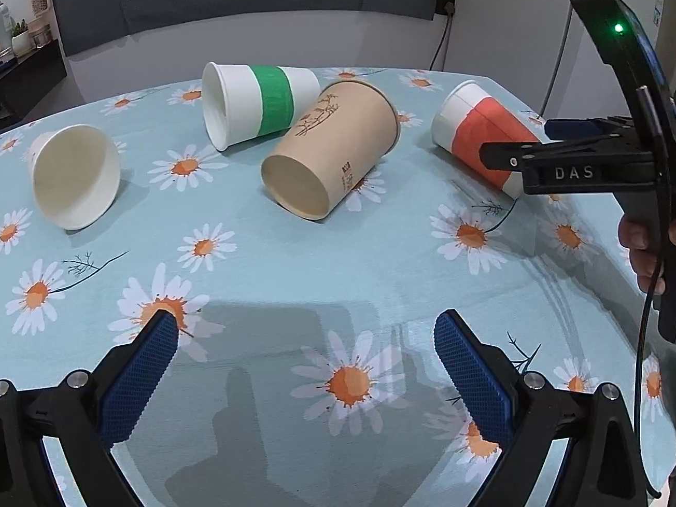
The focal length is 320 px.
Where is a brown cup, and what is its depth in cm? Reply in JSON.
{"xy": [338, 141], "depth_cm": 18.2}
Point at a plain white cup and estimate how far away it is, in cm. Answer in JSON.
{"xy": [73, 162], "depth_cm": 18.5}
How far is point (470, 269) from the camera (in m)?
0.181
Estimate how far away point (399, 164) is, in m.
0.252
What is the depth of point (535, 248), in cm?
19.2
